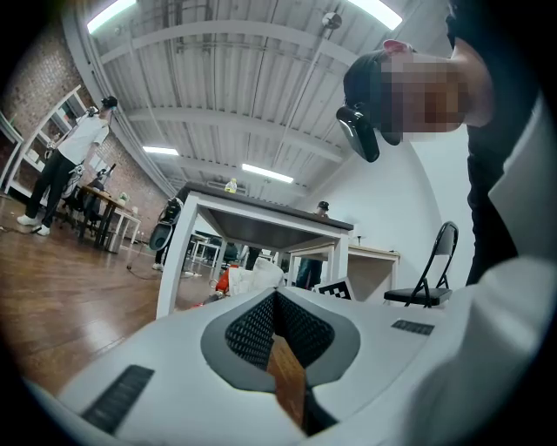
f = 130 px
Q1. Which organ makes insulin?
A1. The pancreas

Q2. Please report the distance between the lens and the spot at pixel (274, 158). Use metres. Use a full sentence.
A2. By my estimate, the spot at pixel (274, 158) is 3.31 metres from the camera.

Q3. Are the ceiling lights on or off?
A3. The ceiling lights are on.

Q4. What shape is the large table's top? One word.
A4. Rectangular

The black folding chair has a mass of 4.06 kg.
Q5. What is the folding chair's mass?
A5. The folding chair's mass is 4.06 kg.

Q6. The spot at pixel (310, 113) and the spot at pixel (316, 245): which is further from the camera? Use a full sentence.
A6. Comparing how far the spot at pixel (310, 113) and the spot at pixel (316, 245) are from the camera, the farther is the spot at pixel (310, 113).

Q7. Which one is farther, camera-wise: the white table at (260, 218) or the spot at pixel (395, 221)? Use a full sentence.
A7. Out of the white table at (260, 218) and the spot at pixel (395, 221), the one further from the camera is the spot at pixel (395, 221).

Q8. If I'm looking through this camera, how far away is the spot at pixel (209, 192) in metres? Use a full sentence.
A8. The estimated depth of the spot at pixel (209, 192) from the camera is 0.52 metres.

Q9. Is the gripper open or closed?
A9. The gripper looks partly open, with a gap between its dark textured pads.

